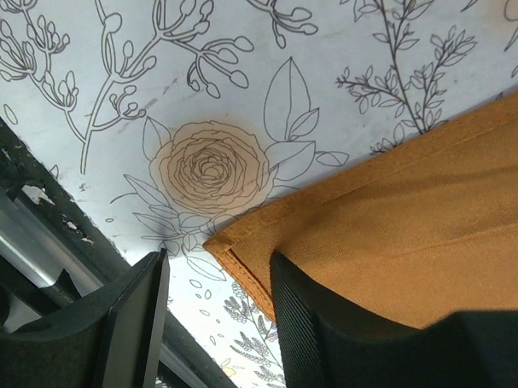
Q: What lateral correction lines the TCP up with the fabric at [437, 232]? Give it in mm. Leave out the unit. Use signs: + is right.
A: 82
